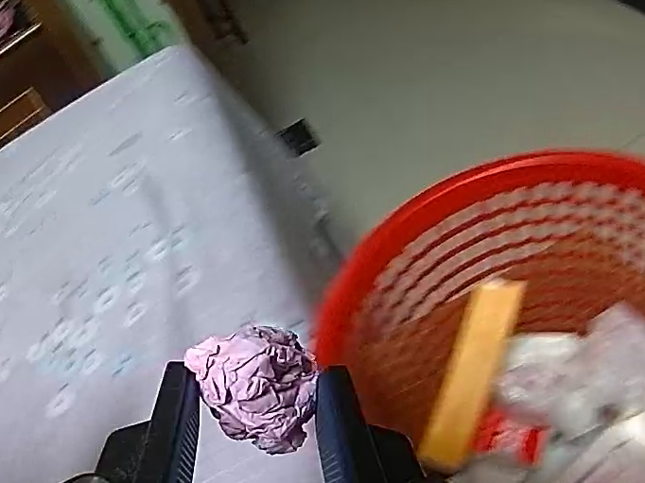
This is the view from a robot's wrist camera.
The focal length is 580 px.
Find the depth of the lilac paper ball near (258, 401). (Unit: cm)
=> Approx. 11.3 cm
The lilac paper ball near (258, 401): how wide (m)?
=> Approx. 0.024 m
